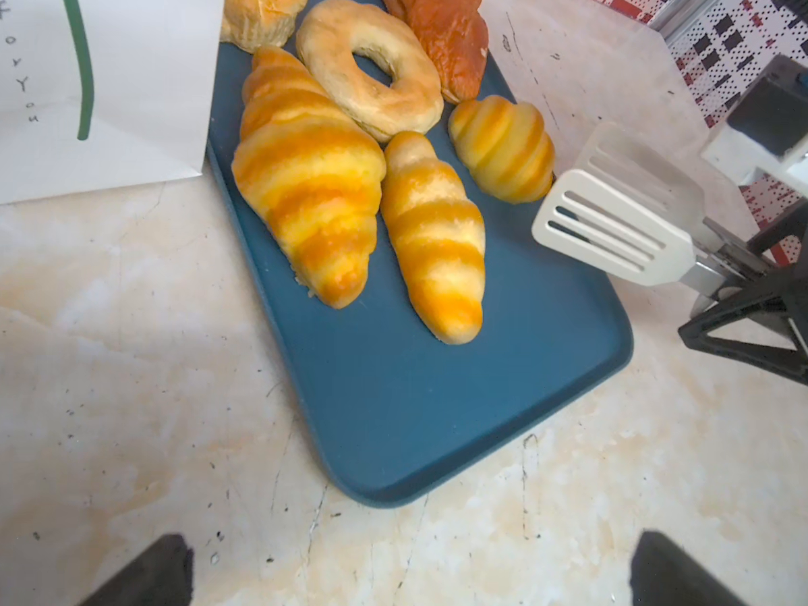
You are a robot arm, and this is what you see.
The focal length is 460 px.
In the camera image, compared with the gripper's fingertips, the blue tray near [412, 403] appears higher.
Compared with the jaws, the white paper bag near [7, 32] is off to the left.
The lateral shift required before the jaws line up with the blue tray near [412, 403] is 0.3 centimeters right.
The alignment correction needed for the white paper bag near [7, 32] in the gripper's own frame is 12.1 centimeters left and 9.4 centimeters up.
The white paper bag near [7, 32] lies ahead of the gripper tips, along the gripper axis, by 9.8 centimeters.
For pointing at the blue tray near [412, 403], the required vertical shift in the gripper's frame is down.
